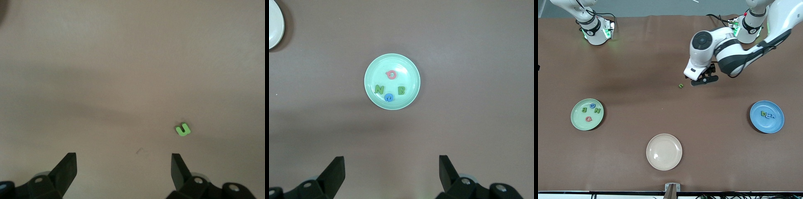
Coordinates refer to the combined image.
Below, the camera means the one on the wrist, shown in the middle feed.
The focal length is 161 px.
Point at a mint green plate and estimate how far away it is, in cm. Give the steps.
Position in the image: (410, 75)
Endpoints: (392, 53), (392, 110)
Size in pixels = 110 - 53 = 57 px
Real size ≈ 19.9 cm
Depth = focal length * real size / size in pixels = 161 * 19.9 / 57 = 56.2 cm
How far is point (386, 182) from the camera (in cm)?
65.4
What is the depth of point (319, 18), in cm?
56.4
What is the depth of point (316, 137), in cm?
63.2
